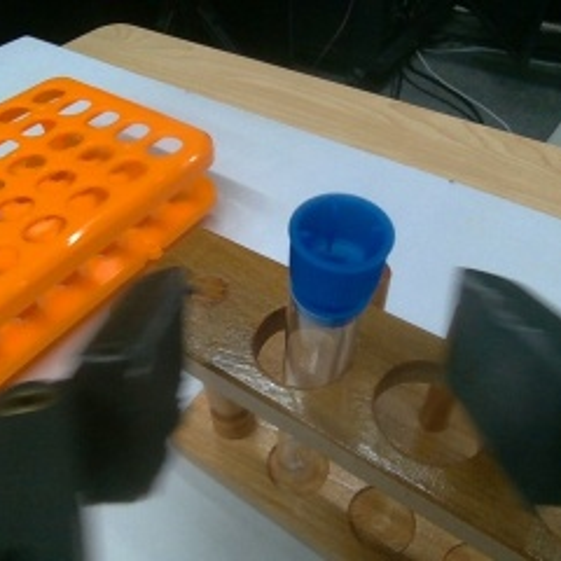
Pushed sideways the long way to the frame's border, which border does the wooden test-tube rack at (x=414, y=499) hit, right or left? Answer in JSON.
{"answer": "left"}
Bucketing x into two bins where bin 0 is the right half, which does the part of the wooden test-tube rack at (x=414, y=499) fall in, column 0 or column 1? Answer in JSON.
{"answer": "column 0"}
